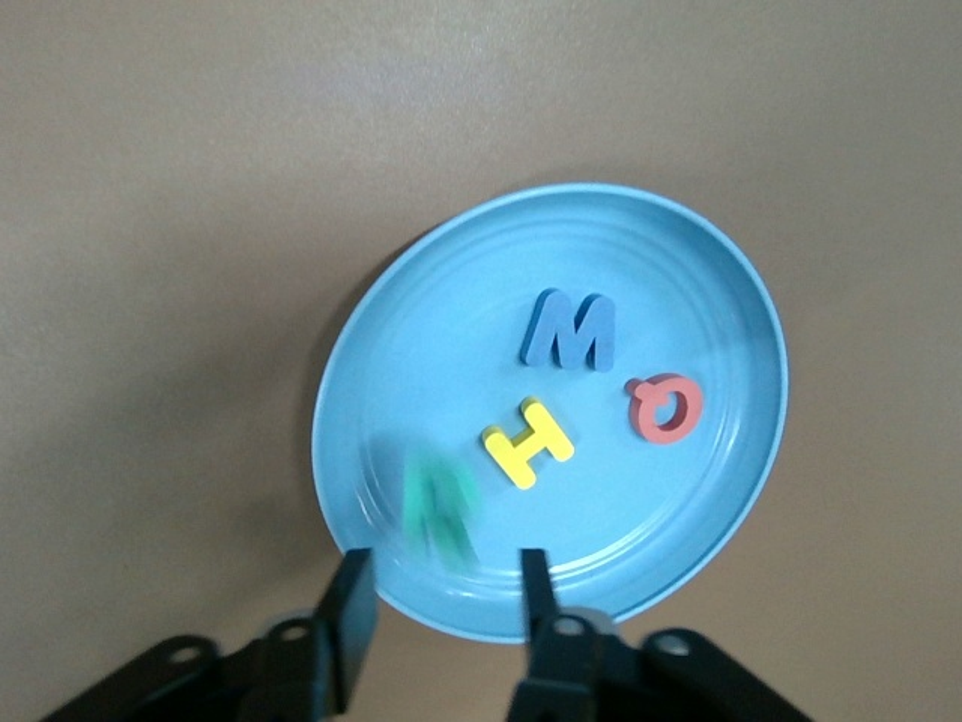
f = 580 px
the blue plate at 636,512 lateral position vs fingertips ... 0.08 meters right.
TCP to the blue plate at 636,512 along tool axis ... 0.11 meters.
